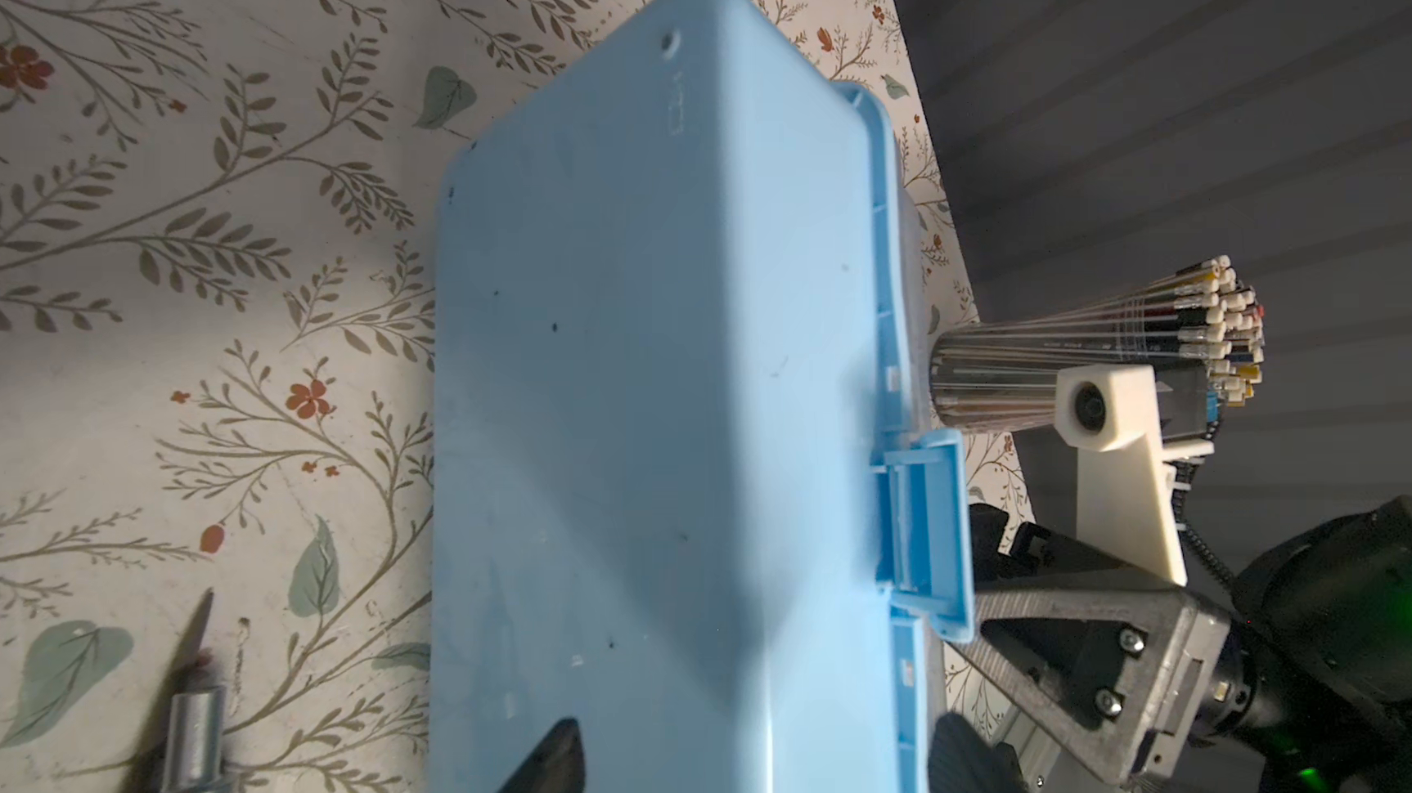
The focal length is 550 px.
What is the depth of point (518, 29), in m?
0.260
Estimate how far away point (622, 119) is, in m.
0.142
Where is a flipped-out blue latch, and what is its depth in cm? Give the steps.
Pixel: (928, 576)
Opposite edges: (885, 540), (968, 535)
Size in pixels = √((968 - 885)² + (540 - 535)²) = 83 px
Real size ≈ 2.2 cm
Distance from the camera = focal length × real size / size in pixels = 550 × 2.2 / 83 = 14.6 cm
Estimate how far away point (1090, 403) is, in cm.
21.9
